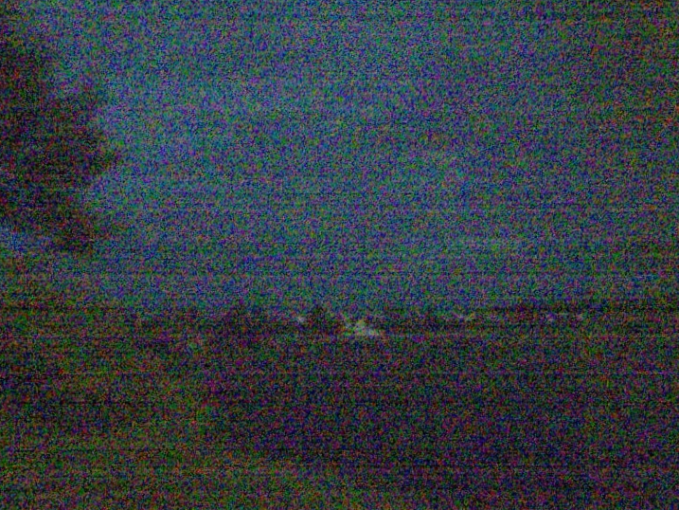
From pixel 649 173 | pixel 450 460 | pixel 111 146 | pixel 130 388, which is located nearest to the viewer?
pixel 649 173

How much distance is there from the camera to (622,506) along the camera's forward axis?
48.5 ft

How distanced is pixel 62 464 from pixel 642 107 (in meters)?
3.99

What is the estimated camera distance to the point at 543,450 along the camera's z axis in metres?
23.0

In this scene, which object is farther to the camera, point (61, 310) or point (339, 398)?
point (339, 398)

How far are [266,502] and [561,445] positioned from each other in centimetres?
1989

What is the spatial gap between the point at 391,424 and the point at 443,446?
6783 millimetres

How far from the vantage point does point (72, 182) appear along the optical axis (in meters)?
13.0

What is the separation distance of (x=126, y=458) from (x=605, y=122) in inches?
134

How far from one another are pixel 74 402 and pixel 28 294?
1.06 meters

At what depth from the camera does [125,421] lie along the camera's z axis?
8.02 meters

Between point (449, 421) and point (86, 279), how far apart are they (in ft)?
78.9

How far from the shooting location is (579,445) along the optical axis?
78.4ft

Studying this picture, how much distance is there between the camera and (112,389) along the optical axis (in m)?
7.72

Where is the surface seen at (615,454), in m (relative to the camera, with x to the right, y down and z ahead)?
(6.52, 4.52, 21.43)

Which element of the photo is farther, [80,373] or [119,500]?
[80,373]

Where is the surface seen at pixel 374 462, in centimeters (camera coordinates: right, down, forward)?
(81, 455, 2086)

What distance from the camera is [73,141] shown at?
514 inches

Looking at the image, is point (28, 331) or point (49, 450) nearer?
point (49, 450)

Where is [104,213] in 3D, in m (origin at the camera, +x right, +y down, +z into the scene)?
(-3.49, -0.56, 14.09)

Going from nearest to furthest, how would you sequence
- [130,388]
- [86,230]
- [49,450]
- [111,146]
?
[49,450]
[130,388]
[86,230]
[111,146]

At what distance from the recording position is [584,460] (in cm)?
2107

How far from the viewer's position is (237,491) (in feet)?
16.9
